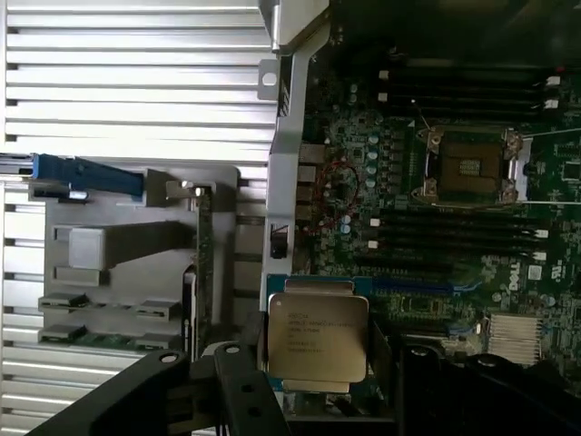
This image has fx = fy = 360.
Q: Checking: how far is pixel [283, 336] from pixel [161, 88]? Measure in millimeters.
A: The Euclidean distance from pixel [283, 336] to pixel [161, 88] measures 336 mm.
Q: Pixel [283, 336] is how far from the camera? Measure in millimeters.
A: Pixel [283, 336] is at a depth of 134 mm.
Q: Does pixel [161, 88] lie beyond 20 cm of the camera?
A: Yes
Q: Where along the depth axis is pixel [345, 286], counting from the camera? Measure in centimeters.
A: The distance between the lens and pixel [345, 286] is 13.9 cm.
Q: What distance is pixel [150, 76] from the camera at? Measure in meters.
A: Pixel [150, 76] sits 0.380 m from the camera.
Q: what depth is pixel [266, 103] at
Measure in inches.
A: Pixel [266, 103] sits 14.5 in from the camera.
